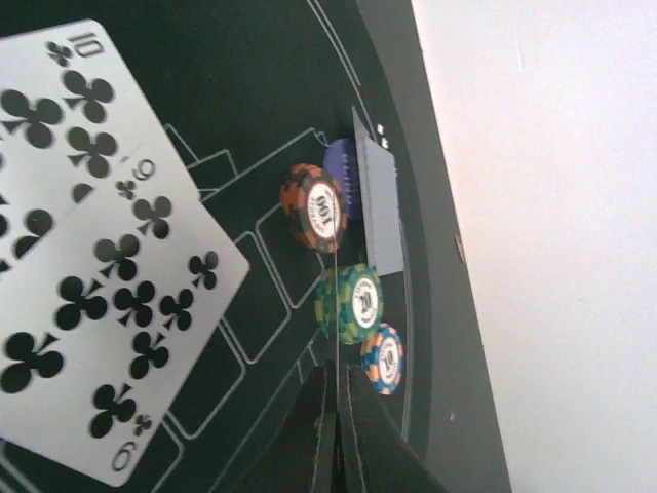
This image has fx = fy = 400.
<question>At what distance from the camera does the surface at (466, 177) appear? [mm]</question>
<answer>415 mm</answer>
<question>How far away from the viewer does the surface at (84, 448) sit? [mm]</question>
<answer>107 mm</answer>
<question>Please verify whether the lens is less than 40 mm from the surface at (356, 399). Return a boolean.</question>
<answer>False</answer>
